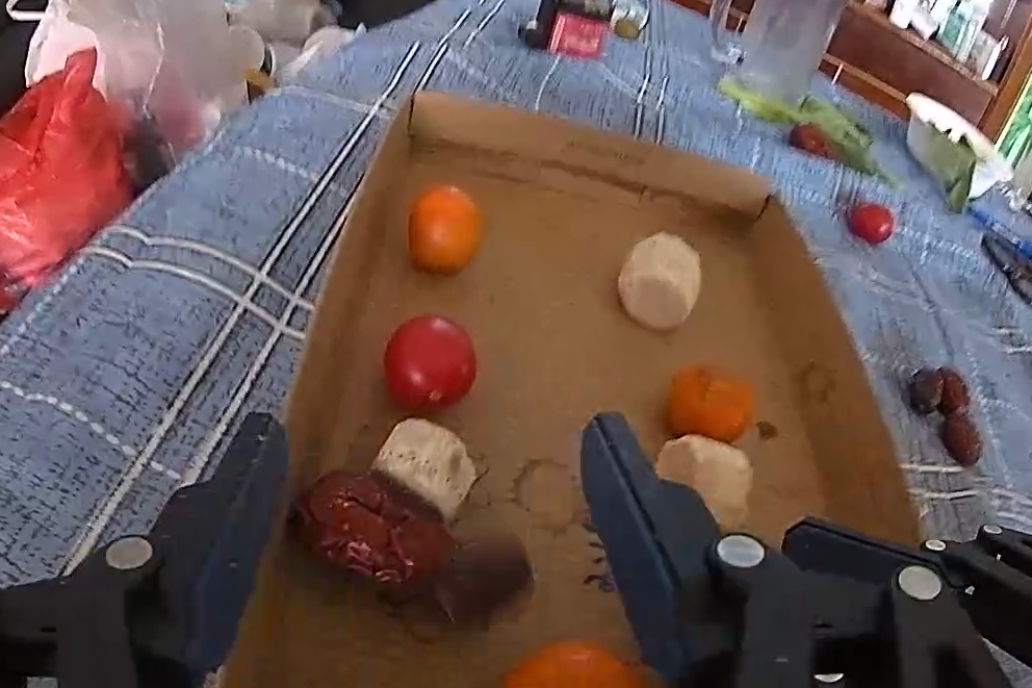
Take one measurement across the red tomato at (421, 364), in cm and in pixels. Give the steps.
True size ≈ 2.9 cm
Edges: (383, 364), (476, 364)
Size in pixels = 476 - 383 = 93 px
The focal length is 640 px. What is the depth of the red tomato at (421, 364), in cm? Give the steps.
Distance = focal length * true size / size in pixels = 640 * 2.9 / 93 = 20.0 cm
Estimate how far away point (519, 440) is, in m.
0.203
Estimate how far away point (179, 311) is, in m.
0.208
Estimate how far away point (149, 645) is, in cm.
6.0
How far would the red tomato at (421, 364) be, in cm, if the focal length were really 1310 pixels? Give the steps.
Distance = focal length * true size / size in pixels = 1310 * 2.9 / 93 = 40.8 cm
